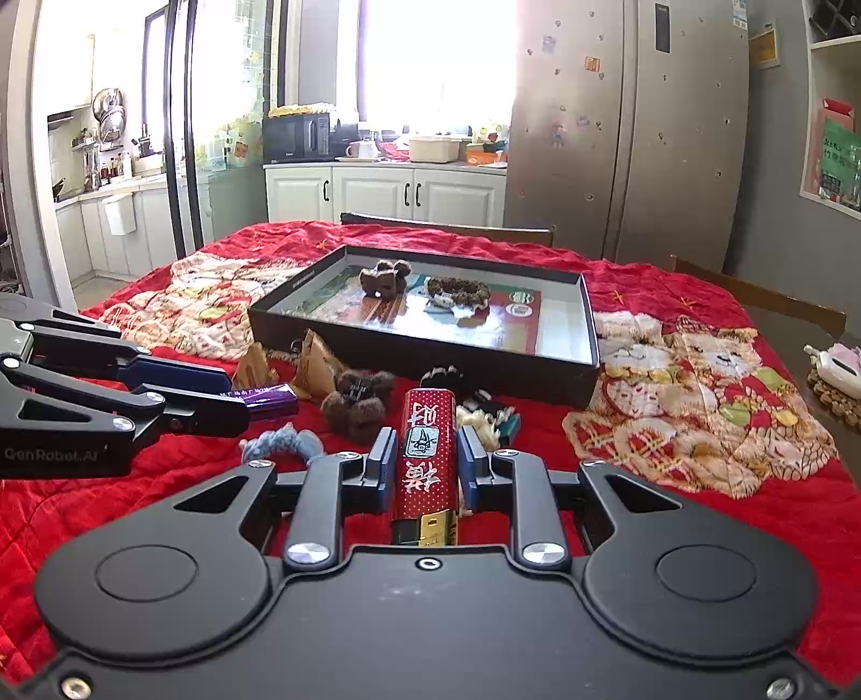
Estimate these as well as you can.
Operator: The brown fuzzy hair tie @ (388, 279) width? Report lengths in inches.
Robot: 2.2 inches.
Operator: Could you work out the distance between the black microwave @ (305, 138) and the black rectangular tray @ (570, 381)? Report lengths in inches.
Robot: 81.6 inches.
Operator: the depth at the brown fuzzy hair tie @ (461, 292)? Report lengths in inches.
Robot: 18.6 inches.
